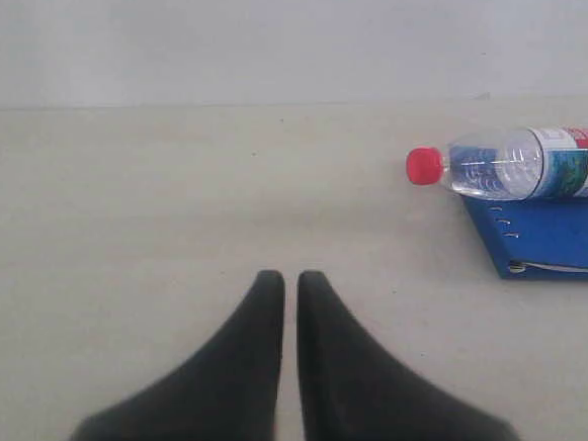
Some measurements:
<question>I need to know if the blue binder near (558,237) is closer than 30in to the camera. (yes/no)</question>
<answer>Yes</answer>
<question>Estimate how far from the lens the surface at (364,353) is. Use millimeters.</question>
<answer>77mm</answer>
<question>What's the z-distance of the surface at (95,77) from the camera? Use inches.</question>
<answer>25.4in</answer>
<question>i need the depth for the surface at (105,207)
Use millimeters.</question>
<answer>477mm</answer>
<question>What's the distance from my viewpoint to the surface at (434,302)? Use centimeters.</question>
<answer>37.8cm</answer>
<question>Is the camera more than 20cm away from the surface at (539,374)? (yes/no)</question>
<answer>Yes</answer>
